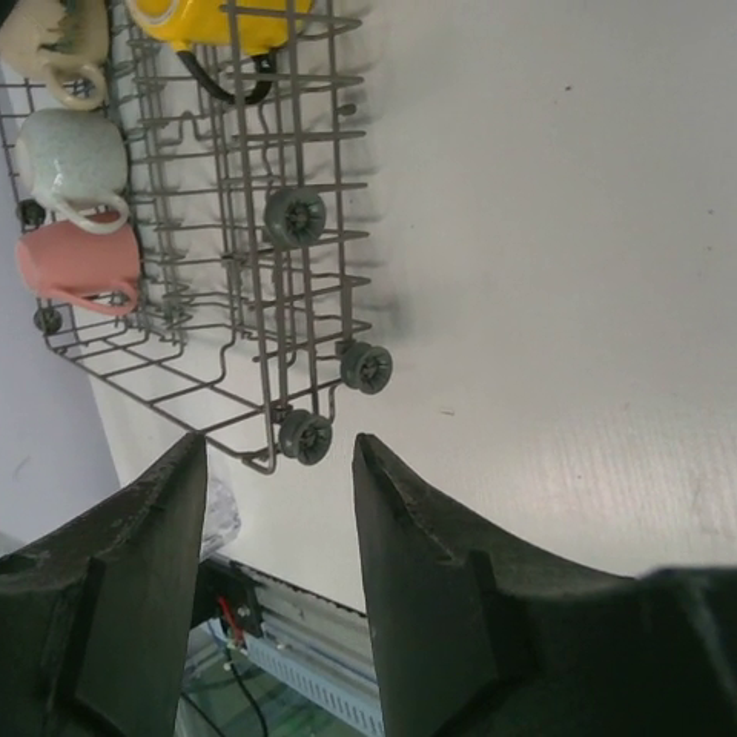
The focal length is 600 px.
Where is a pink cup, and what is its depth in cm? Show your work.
Position in the image: (77, 266)
Endpoints: (18, 262), (140, 271)
Apparent size = sqrt((140 - 18)^2 + (271 - 262)^2) = 122 px
True size ≈ 11.9 cm
Depth = focal length * true size / apparent size = 600 * 11.9 / 122 = 58.5 cm
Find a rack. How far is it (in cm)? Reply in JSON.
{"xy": [306, 438], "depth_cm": 33.8}
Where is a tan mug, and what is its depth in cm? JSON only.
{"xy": [57, 46], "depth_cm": 52.3}
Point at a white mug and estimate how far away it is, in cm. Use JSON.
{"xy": [71, 161], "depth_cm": 55.0}
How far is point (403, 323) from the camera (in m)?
0.377
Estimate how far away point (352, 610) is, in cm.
51.1
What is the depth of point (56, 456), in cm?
92.2
